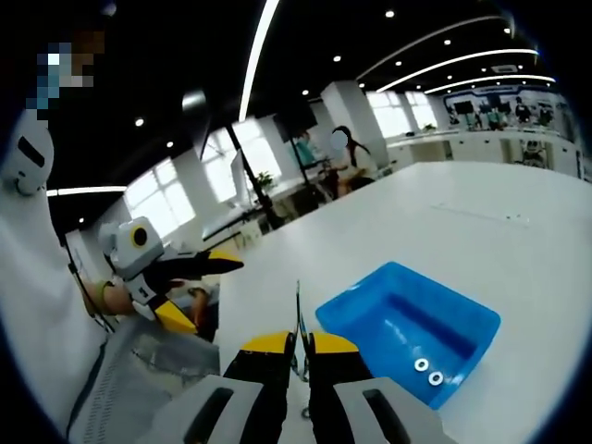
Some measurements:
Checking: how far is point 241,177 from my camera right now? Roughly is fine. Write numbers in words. Seventy-nine centimetres.
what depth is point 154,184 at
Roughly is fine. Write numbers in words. Three hundred thirty-five centimetres.
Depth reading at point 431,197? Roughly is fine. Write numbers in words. Forty-seven centimetres.
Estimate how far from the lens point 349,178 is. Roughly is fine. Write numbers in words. One hundred ninety-eight centimetres.
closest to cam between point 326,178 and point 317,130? Point 326,178.
